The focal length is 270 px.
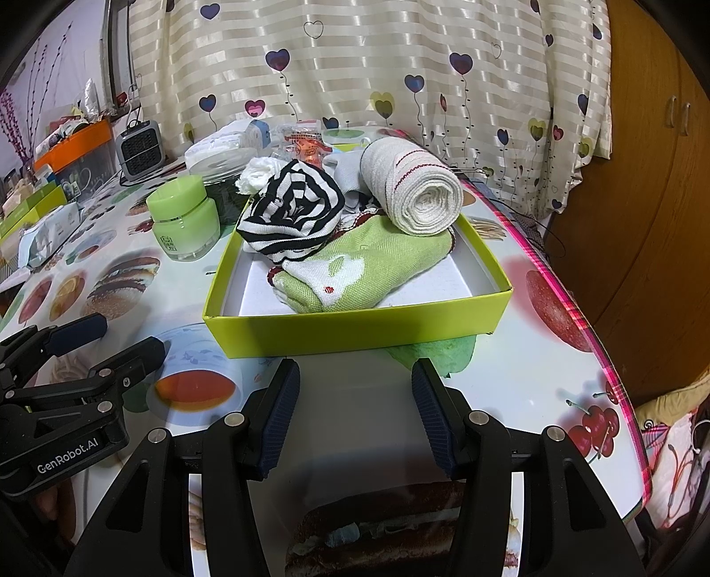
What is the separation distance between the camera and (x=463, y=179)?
31.6 centimetres

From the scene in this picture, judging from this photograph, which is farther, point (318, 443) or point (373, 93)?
point (373, 93)

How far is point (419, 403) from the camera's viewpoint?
0.103 meters

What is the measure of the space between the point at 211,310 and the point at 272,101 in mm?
644

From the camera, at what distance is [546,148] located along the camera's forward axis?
0.595m

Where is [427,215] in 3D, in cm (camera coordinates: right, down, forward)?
(4.1, -4.5, 14.1)

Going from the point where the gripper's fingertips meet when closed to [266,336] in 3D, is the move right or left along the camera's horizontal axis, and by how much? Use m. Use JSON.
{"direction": "left", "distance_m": 0.040}

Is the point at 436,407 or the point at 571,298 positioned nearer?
the point at 436,407

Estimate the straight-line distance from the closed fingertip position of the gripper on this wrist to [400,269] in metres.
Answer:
0.056

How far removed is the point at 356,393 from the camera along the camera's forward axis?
0.119 m

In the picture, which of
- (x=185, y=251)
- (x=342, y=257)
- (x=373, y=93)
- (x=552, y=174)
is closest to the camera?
(x=342, y=257)

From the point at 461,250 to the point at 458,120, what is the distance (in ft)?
2.071

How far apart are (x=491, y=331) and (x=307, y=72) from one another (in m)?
0.662

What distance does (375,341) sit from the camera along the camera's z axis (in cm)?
12.9

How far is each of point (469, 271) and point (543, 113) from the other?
799 mm

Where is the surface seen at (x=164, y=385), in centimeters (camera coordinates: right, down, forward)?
(-10.3, 4.8, 11.8)

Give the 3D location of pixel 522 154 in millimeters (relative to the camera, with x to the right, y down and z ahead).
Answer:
(505, -428, 617)

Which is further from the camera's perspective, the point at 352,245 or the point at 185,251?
the point at 185,251

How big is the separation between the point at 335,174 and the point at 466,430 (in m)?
0.179

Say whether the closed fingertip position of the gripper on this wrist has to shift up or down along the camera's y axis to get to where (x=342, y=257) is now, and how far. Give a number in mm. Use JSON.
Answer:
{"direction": "up", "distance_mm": 55}

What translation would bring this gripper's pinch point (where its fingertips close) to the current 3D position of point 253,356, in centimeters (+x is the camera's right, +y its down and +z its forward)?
(-5.2, -0.6, 0.2)

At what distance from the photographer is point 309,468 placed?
9.4 cm

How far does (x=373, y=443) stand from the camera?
0.102m

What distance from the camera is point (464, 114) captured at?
22.14 inches

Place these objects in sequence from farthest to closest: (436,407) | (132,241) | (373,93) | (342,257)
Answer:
1. (373,93)
2. (132,241)
3. (342,257)
4. (436,407)

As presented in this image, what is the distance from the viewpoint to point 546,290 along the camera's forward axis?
162 millimetres

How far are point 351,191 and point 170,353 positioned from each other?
151mm
